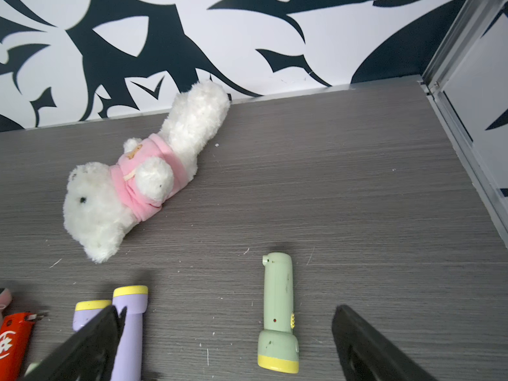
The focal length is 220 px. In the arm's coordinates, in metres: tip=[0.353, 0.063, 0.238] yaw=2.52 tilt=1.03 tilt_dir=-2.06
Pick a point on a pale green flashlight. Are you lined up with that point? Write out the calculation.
Pale green flashlight: pixel (278, 346)
Spot straight below the gripper: (268, 328)
Gap right in the picture ≈ 0.010 m
Gap up in the picture ≈ -0.016 m
Picture right, in the arm's axes = (cos(yaw), sin(yaw)) = (cos(2.52), sin(2.52)) = (-0.813, 0.582)
Picture up, in the arm's axes = (-sin(yaw), cos(yaw)) = (-0.582, -0.813)
Move = gap right × picture right + gap up × picture up = 0.010 × (-0.813, 0.582) + (-0.016) × (-0.582, -0.813) = (0.001, 0.019) m
Goal = tip + move = (0.353, 0.063) + (0.001, 0.019) = (0.354, 0.082) m
Distance to move = √(0.001² + 0.019²) = 0.019 m
Lined up (within 0.02 m)? 0.019 < 0.02, so yes
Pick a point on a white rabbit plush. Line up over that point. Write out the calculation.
White rabbit plush: pixel (116, 196)
Spot straight below the gripper: (268, 328)
Gap right in the picture ≈ -0.198 m
Gap up in the picture ≈ 0.151 m
Picture right, in the arm's axes = (cos(yaw), sin(yaw)) = (cos(2.52), sin(2.52)) = (-0.813, 0.582)
Picture up, in the arm's axes = (-sin(yaw), cos(yaw)) = (-0.582, -0.813)
Move = gap right × picture right + gap up × picture up = -0.198 × (-0.813, 0.582) + 0.151 × (-0.582, -0.813) = (0.073, -0.238) m
Goal = tip + move = (0.353, 0.063) + (0.073, -0.238) = (0.426, -0.175) m
Distance to move = √(0.073² + (-0.238)²) = 0.249 m
Lined up to begin with (within 0.02 m)? 0.249 ≥ 0.02, so no
